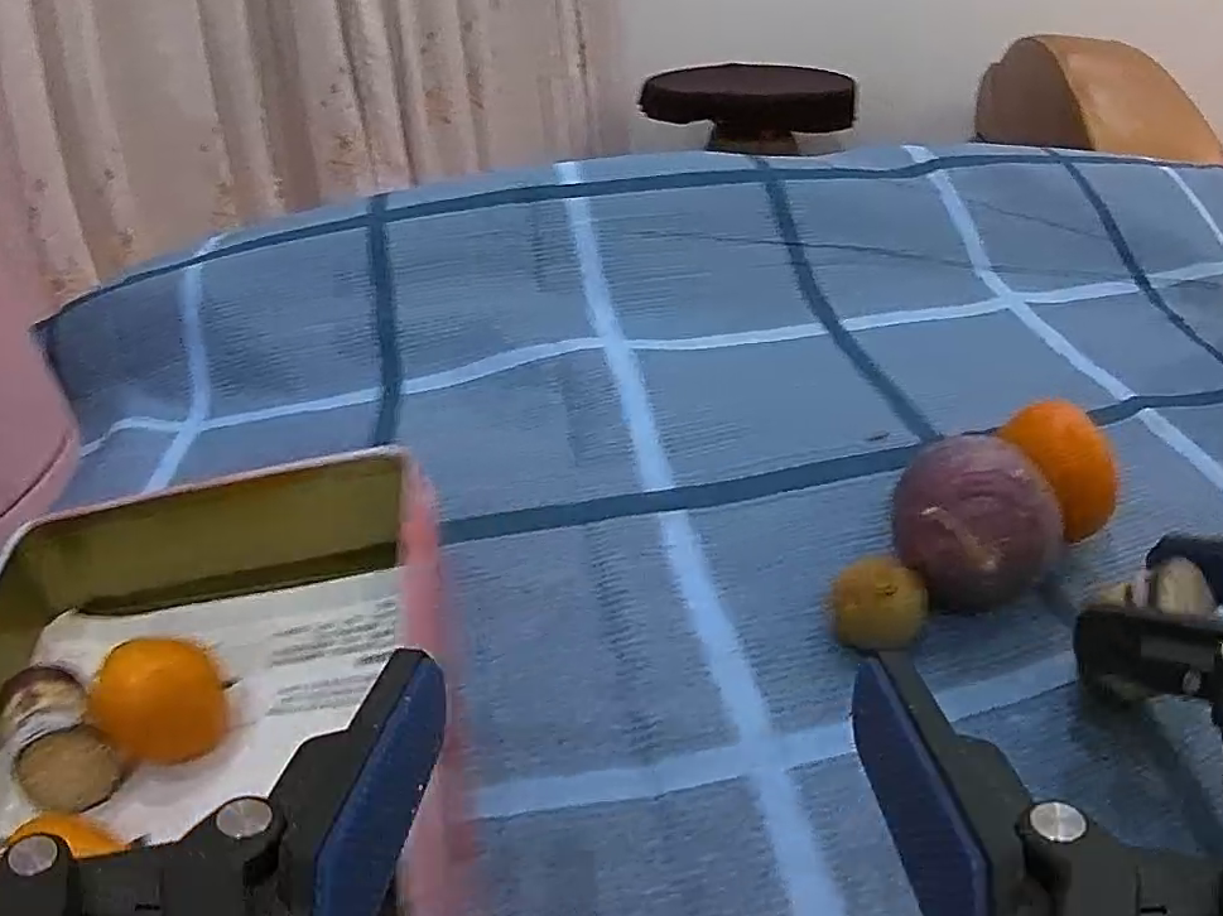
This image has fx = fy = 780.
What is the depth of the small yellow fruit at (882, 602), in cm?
20.7
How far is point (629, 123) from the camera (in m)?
2.457
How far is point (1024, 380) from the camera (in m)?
0.311
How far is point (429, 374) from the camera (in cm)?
34.0
